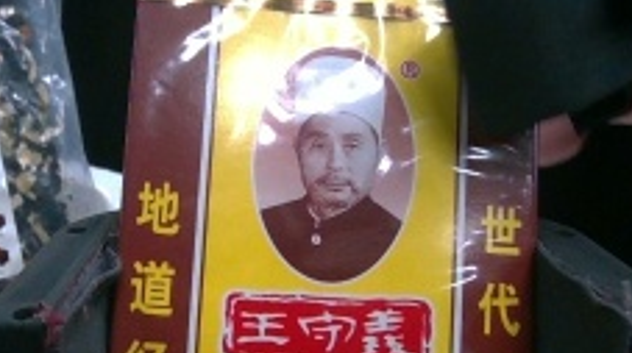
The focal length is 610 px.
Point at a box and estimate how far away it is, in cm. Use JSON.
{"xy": [313, 307], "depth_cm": 7.4}
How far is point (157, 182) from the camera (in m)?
0.08
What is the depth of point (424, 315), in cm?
7.4
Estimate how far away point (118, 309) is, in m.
0.07
